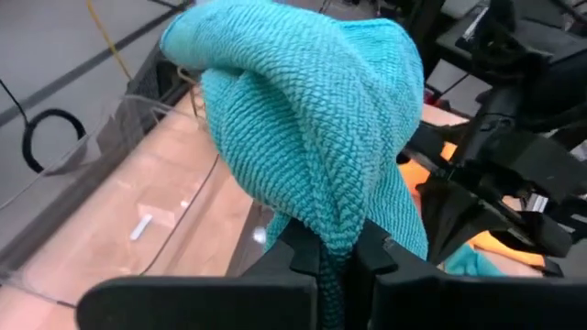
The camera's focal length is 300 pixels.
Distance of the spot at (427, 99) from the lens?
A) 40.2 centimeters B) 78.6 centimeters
B)
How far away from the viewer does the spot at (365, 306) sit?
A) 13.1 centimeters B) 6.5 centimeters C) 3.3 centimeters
B)
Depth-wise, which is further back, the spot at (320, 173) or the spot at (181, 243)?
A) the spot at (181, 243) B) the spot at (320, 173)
A)
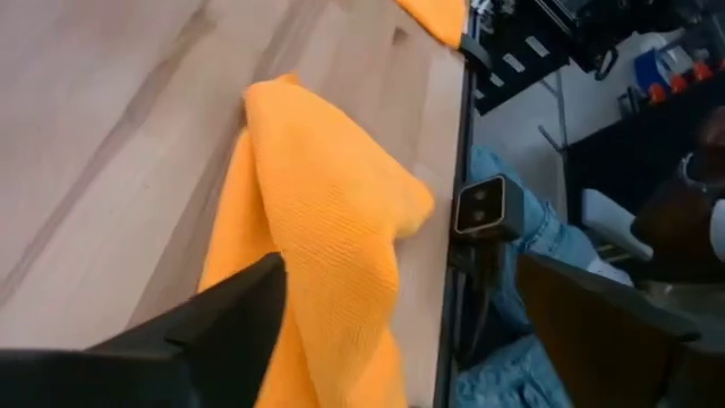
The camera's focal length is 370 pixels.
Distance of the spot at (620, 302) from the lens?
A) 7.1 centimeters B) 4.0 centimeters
A)
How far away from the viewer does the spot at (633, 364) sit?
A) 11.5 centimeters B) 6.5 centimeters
B)
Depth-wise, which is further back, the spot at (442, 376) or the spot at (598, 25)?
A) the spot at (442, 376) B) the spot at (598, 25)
B)
